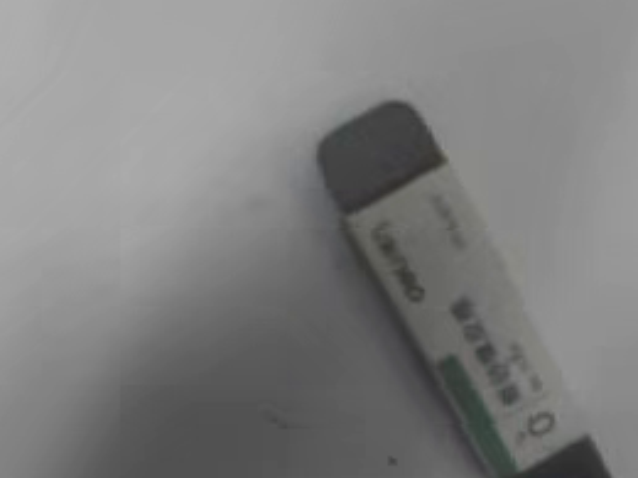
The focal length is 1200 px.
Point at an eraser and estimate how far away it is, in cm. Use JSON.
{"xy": [415, 229], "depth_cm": 16.3}
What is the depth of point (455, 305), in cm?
16.7
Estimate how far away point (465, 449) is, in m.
0.180
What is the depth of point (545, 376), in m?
0.171
